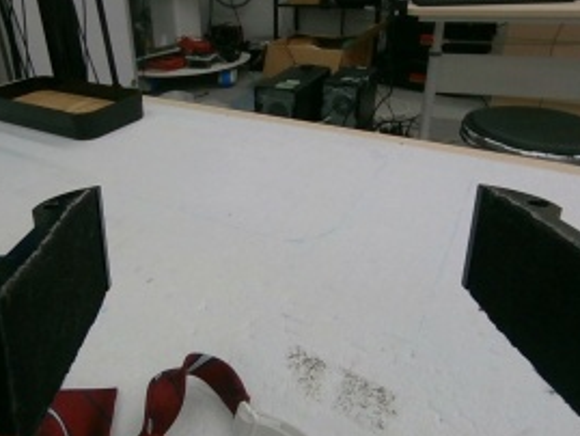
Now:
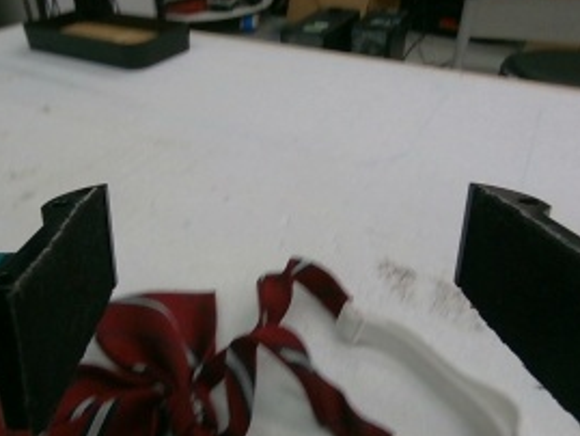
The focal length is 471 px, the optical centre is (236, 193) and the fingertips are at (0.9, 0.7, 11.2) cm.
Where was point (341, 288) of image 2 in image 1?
[240, 384]
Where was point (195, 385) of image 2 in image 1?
out of view
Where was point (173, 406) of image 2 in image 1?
out of view
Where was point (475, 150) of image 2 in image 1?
[404, 223]
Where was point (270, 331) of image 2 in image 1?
out of view
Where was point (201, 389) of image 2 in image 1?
out of view
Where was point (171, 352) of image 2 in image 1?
out of view
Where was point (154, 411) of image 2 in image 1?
out of view
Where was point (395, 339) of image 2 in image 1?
out of view
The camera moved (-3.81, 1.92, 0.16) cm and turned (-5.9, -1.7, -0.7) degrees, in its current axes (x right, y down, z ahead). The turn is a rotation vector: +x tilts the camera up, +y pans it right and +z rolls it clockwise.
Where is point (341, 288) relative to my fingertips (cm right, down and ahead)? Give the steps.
Match in image 1: (240, 384)
Lens distortion: small
Corrected for the turn = (240, 384) rotated by (5.9, 1.7, 0.7) degrees = (252, 330)
Disparity in x = 252 - 341 = -89 px
Pixels from centre = 252 - 236 = 16 px
Depth = (focal length × move right - pixels from centre × move ahead) / disparity = (471 × (-3.81) - 16 × 0.16) / (-89) = (-1794.51 - 2.56) / (-89) = -1797.07 / (-89) = 20.2 cm
Right of the camera = (x - centre x) × depth / focal length = (341 - 236) × 20.2 / 471 = 4.5 cm
Down from the camera = (y - centre y) × depth / focal length = (288 - 193) × 20.2 / 471 = 4.1 cm
From the fingertips = (right, down, depth) - fingertips = (4.5, 4.1, 20.2) - (0.9, 0.7, 11.2) = (3.6, 3.4, 9.0) cm
If I closed now, would that point be between the fingertips? no
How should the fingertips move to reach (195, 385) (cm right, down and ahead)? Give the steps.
Match in image 1: out of view, so can't triangulate
Depth by eye ≈ 16.3 cm
Right of the camera = (x - centre x) × depth / focal length = (195 - 236) × 16.3 / 471 = -1.4 cm
Down from the camera = (y - centre y) × depth / focal length = (385 - 193) × 16.3 / 471 = 6.6 cm
From the fingertips = (right, down, depth) - fingertips = (-1.4, 6.6, 16.3) - (0.9, 0.7, 11.2) = (-2.3, 5.9, 5.1) cm
If I closed now, would that point be between the fingertips? no
